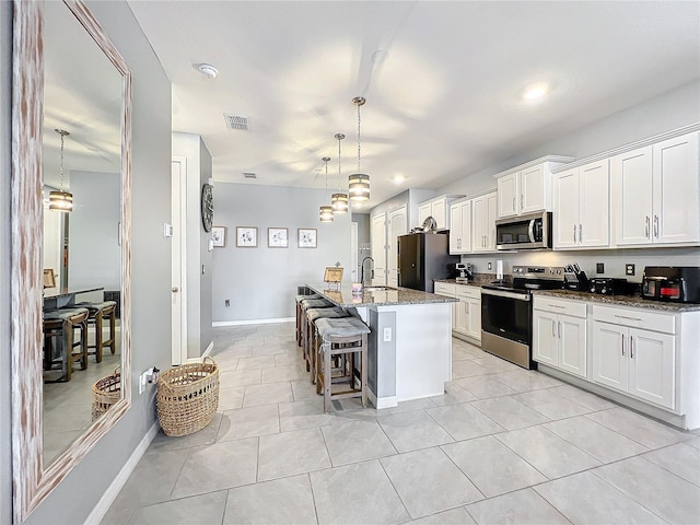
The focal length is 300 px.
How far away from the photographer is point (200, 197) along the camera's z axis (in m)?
3.68

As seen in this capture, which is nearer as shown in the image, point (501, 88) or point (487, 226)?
point (501, 88)

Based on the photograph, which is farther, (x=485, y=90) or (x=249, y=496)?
(x=485, y=90)

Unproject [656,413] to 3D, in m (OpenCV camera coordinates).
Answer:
(2.43, 1.20, 2.39)

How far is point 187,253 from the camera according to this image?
140 inches

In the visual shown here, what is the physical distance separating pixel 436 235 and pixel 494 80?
309 cm

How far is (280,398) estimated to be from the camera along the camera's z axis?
2.72 meters

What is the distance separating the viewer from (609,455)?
6.34 feet

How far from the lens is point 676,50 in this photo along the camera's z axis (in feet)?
7.07

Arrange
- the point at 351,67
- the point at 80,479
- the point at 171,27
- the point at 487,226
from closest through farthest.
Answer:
the point at 80,479, the point at 171,27, the point at 351,67, the point at 487,226

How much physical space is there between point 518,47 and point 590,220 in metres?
1.92

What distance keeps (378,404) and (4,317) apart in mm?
2325

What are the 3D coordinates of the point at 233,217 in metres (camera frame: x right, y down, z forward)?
(-2.24, -0.87, 5.82)

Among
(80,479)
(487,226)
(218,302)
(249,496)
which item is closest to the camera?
(80,479)

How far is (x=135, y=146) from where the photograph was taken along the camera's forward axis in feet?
6.10

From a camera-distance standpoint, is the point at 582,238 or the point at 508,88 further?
the point at 582,238

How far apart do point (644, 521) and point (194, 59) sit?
151 inches

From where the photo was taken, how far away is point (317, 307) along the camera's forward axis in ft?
11.5

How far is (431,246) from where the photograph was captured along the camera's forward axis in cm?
535

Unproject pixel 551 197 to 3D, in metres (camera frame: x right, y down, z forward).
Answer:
(2.34, -0.75, 3.50)

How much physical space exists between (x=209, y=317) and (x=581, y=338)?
14.4 ft

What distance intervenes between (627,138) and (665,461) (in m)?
2.84

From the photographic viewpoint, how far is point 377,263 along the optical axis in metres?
7.92
